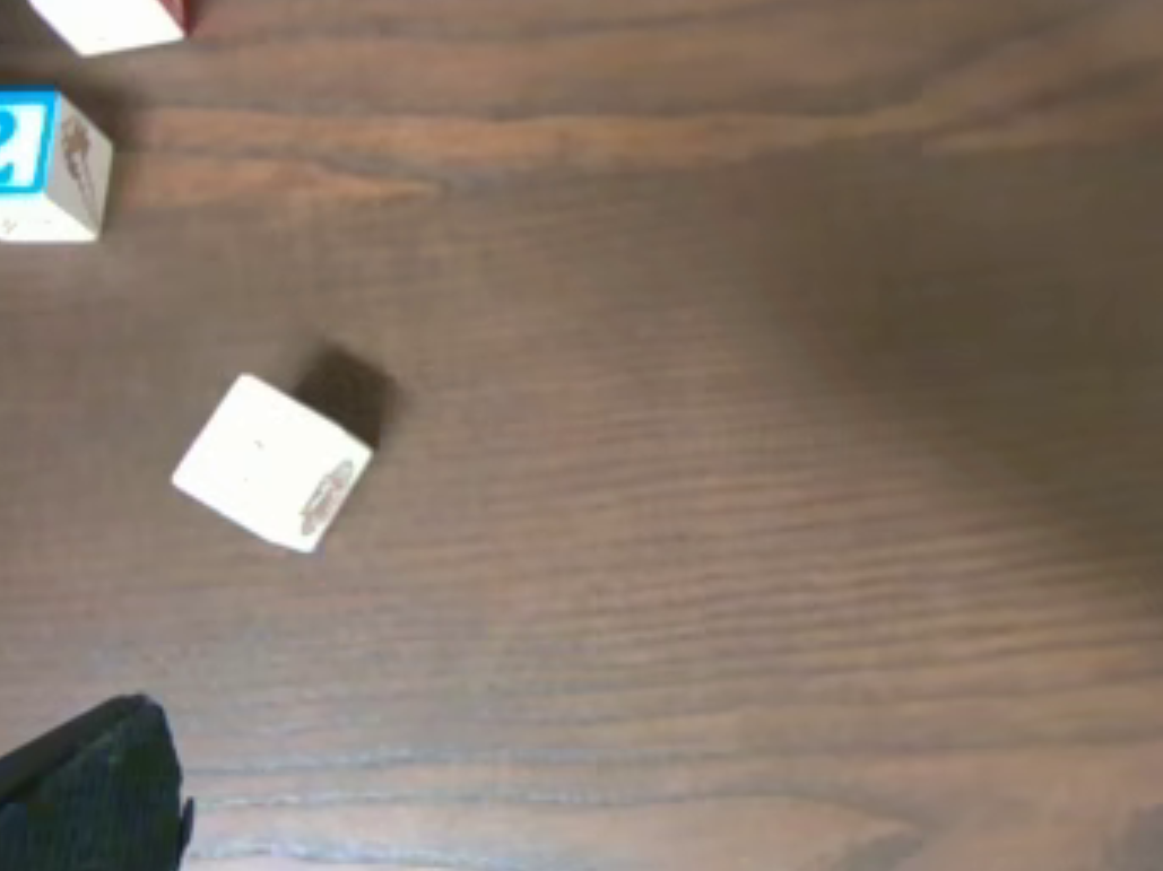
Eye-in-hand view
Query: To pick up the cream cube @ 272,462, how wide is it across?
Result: 3.7 cm
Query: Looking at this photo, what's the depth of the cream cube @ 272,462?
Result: The cream cube @ 272,462 sits about 25.8 cm away.
